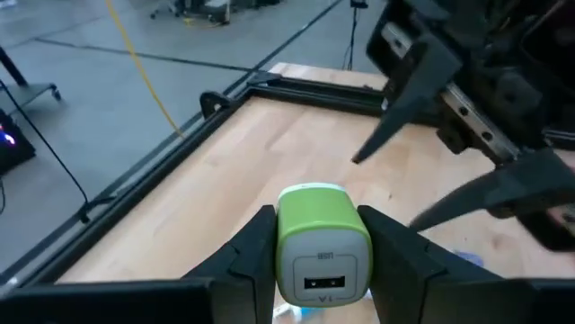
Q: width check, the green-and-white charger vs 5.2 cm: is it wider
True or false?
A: false
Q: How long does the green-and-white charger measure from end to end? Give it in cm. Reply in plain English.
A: The overall length of the green-and-white charger works out to 4.0 cm.
